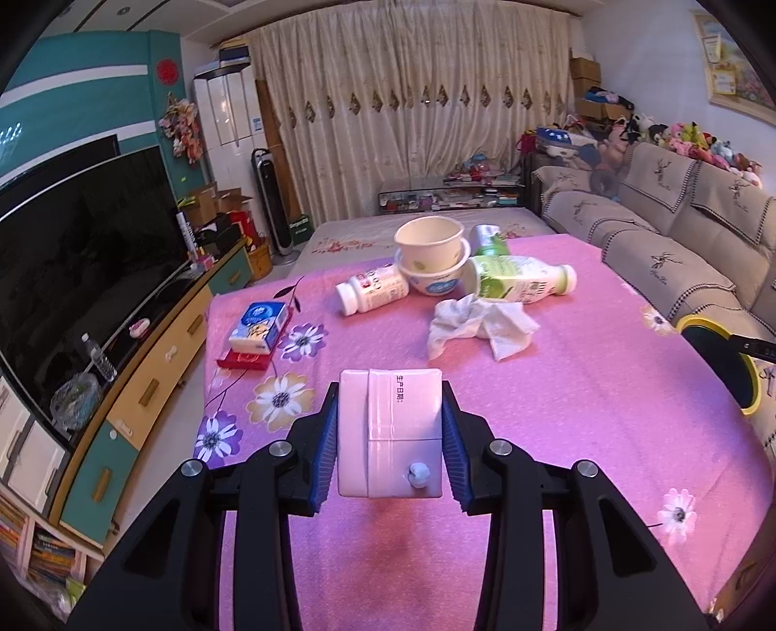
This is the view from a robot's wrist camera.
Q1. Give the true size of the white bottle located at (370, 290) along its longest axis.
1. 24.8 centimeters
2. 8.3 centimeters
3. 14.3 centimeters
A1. 2

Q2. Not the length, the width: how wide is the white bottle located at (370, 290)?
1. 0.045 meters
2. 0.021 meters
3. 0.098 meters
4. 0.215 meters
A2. 1

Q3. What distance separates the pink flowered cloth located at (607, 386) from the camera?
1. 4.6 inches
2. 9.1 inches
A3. 2

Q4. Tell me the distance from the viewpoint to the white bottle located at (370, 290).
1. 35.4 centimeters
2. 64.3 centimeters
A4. 1

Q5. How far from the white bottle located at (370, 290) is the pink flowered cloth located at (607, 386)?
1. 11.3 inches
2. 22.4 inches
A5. 1

